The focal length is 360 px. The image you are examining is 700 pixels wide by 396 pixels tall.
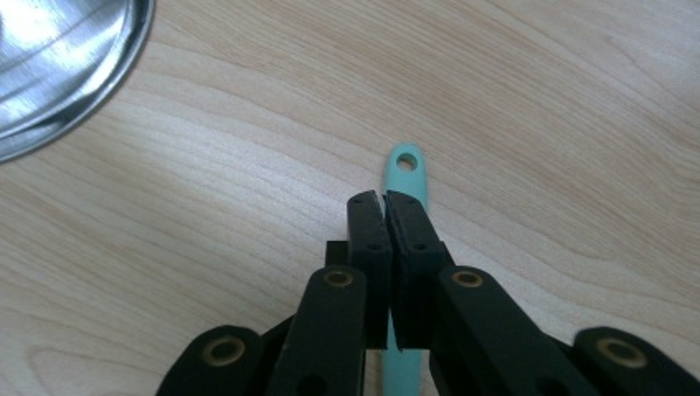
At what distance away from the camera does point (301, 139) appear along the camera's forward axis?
0.146m

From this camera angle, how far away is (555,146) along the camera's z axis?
150 millimetres

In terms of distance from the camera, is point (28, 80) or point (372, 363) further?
point (28, 80)

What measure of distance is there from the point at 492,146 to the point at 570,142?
1.32 inches

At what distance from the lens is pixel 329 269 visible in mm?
74

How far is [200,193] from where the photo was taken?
139 mm

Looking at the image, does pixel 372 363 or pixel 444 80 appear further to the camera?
pixel 444 80

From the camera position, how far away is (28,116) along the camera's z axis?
0.469 ft

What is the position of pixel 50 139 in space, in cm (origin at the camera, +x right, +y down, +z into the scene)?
(-11.9, -2.3, 14.1)

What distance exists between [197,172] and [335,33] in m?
0.085

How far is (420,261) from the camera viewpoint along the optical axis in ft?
0.245

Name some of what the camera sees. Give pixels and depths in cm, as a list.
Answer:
- slim teal handle [405, 167]: 14.5 cm

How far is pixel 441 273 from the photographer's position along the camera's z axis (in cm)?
7.2

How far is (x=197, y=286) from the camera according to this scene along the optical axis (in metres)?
0.131

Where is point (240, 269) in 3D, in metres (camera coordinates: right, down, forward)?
(-0.040, 0.027, 0.133)

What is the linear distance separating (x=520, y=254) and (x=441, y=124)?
61 millimetres

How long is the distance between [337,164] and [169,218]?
6.8 cm

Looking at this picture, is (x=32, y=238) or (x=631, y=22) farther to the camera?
(x=631, y=22)
